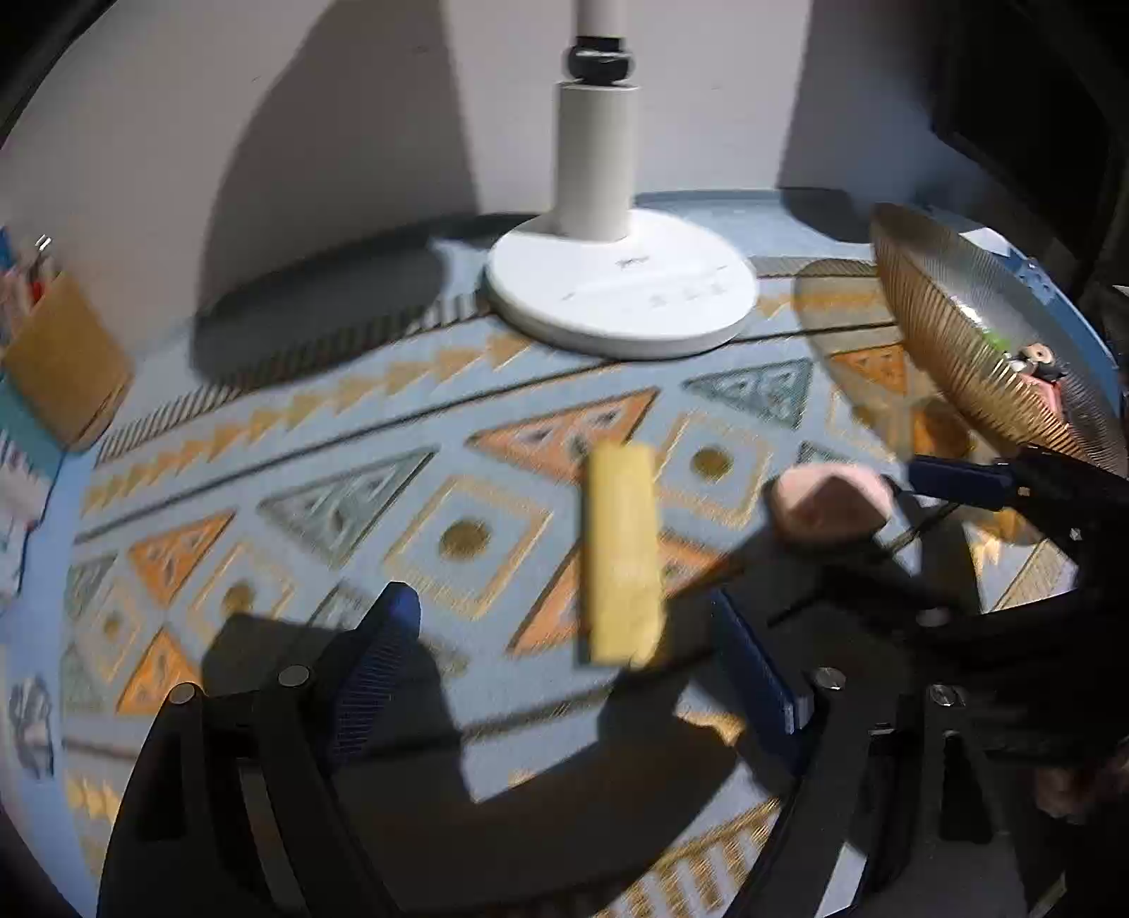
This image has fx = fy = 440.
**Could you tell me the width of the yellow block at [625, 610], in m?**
My estimate is 0.024 m.

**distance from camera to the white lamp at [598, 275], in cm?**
Around 21.2 cm.

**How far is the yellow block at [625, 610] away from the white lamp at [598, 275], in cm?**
roughly 17.0 cm

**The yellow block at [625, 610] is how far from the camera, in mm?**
The depth is 122 mm.

